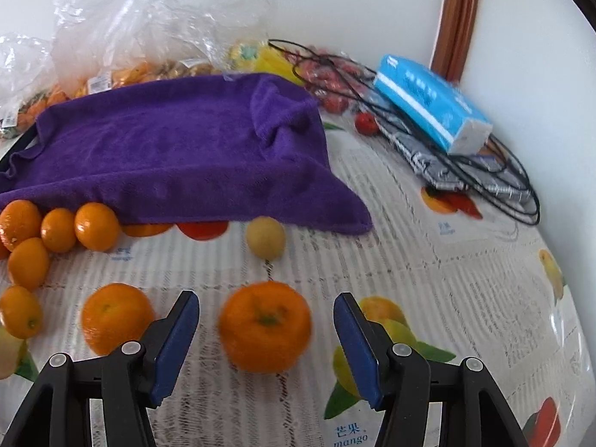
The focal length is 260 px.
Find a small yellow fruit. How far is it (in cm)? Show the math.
Location: (264, 234)
Edges: (265, 216), (265, 259)
Apparent size = 259 − 216 = 43 px
Real size ≈ 2.6 cm
Distance = focal length × real size / apparent size = 260 × 2.6 / 43 = 15.7 cm
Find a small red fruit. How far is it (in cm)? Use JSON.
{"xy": [364, 122], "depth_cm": 26.6}
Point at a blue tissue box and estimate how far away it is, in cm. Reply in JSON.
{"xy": [436, 106], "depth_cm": 23.1}
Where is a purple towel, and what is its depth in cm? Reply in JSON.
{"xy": [198, 149], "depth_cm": 23.2}
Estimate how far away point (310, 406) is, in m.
0.105
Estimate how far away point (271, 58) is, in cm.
33.5
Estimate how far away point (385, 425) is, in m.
0.045
